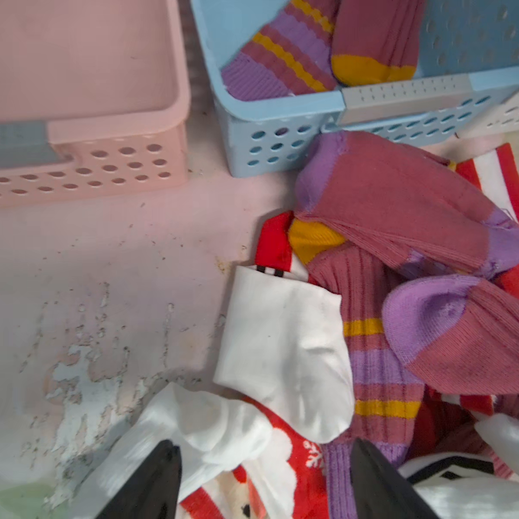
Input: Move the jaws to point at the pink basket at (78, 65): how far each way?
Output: Left by 14.4 cm, up by 12.3 cm
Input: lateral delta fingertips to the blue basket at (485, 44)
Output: Right by 15.8 cm
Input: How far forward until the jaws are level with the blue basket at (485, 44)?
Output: Approx. 19.7 cm
